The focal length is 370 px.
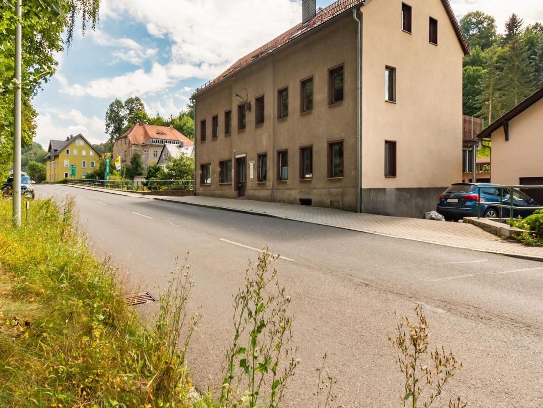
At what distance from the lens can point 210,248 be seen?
844 centimetres

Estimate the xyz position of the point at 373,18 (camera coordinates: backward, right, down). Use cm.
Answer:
(-1720, 464, -857)

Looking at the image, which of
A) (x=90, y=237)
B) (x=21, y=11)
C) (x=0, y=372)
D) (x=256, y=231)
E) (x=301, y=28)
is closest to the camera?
(x=0, y=372)

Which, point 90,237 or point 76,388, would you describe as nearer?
point 76,388

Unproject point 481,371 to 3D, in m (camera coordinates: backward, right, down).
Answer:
(-3.40, 1.81, 1.46)

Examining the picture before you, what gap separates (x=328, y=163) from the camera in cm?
1797

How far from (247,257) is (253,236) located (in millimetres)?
2738

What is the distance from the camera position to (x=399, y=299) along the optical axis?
17.1 feet

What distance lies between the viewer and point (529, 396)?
3.07m

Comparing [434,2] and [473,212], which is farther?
[434,2]

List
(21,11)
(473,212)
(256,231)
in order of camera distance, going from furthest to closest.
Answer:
(473,212)
(256,231)
(21,11)

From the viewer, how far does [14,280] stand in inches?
147

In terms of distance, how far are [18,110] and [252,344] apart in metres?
8.68

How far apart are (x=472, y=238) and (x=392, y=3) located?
13114 mm

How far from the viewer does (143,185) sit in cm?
4093

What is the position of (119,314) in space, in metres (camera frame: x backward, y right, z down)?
(-3.52, -1.50, 1.08)

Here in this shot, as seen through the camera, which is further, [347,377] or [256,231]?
[256,231]

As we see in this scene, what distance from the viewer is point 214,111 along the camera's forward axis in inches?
1072

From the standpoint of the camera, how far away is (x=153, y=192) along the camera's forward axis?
33.6m

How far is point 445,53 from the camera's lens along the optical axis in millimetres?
21384

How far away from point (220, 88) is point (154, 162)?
133 ft

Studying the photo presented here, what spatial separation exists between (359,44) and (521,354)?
1538 centimetres

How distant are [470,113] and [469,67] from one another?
11381 millimetres
